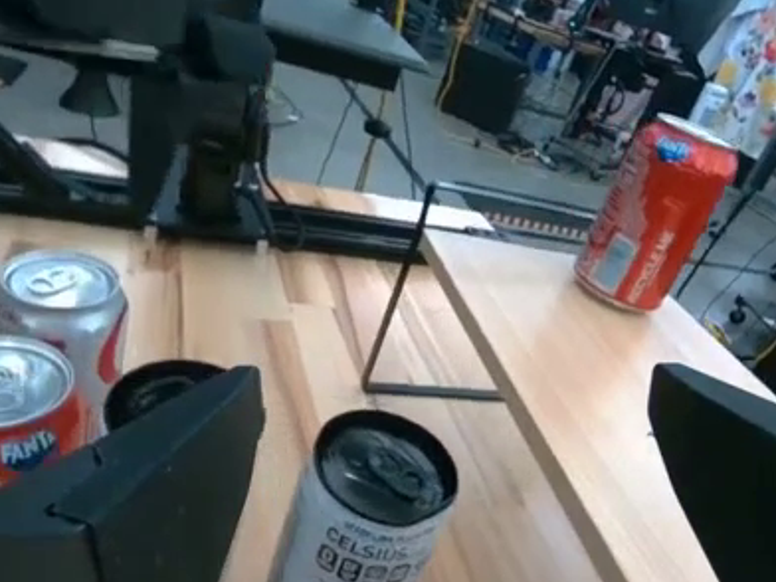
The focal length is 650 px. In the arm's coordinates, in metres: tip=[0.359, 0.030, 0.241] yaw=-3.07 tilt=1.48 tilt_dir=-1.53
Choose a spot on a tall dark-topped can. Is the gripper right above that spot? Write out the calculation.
Tall dark-topped can: at (377, 509)
Spot straight below the gripper: below the image
Error right in the image ≈ 0.010 m
Error up in the image ≈ 0.067 m
Image right, in the arm's axes = (cos(yaw), sin(yaw)) = (cos(-3.07), sin(-3.07)) = (-0.997, -0.072)
Image up, in the arm's axes = (-sin(yaw), cos(yaw)) = (0.072, -0.997)
Move = error right × image right + error up × image up = 0.010 × (-0.997, -0.072) + 0.067 × (0.072, -0.997) = (-0.005, -0.068) m
Goal = tip + move = (0.359, 0.030) + (-0.005, -0.068) = (0.354, -0.038) m
Distance to move = √((-0.005)² + (-0.068)²) = 0.068 m
Lined up (within 0.02 m)? 0.068 ≥ 0.02, so no
